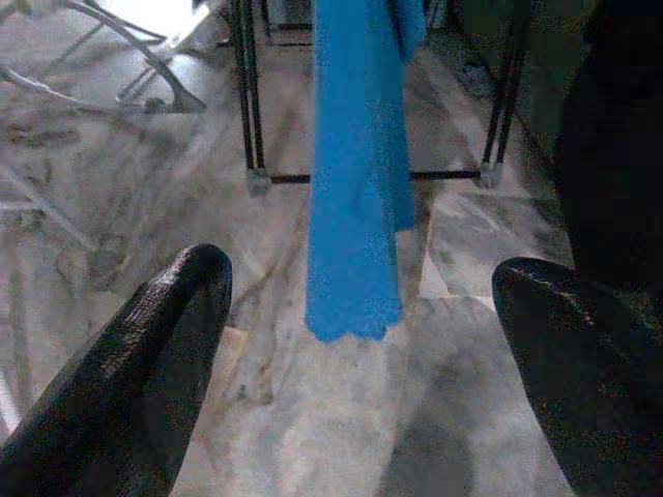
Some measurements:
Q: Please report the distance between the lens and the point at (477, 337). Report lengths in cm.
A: Its depth is about 82.2 cm.
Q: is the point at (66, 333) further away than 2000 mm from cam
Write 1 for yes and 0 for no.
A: 0
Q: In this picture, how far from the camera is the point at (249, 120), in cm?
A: Its depth is about 89.4 cm.
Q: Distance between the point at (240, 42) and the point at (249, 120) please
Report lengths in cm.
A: Roughly 15.0 cm.
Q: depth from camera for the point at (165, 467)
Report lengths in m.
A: Roughly 0.070 m from the viewpoint.
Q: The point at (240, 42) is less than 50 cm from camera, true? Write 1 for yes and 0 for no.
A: 0
